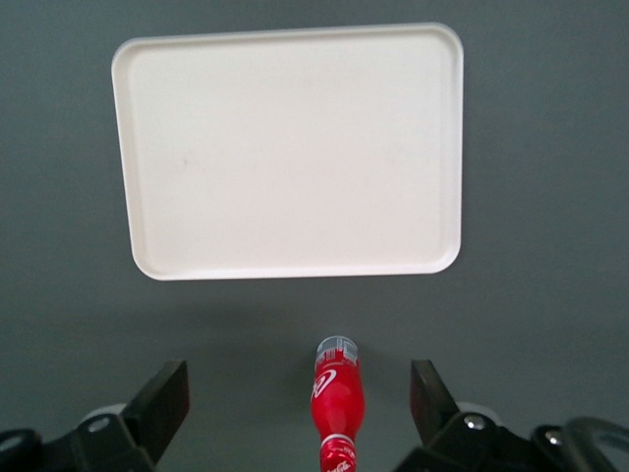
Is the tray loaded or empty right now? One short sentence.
The tray is empty.
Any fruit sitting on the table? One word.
No
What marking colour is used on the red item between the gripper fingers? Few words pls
White lettering
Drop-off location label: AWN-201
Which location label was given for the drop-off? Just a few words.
AWN-201
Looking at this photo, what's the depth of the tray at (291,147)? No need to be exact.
43 centimeters
